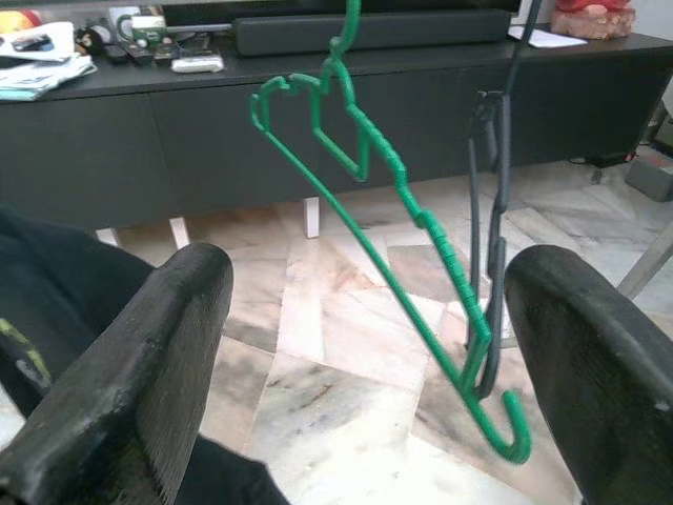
The spot at (277, 321) lies at roughly 106 cm from the camera.
From the camera's viewpoint, the closer of the spot at (609, 237) and the spot at (42, 49) is the spot at (42, 49).
The nearer to the camera, of the spot at (106, 115) and the spot at (655, 359), is the spot at (655, 359).
The estimated distance from the spot at (655, 359) to the spot at (372, 408) is 88 cm.
From the lens, the spot at (580, 244) is about 133 cm away.
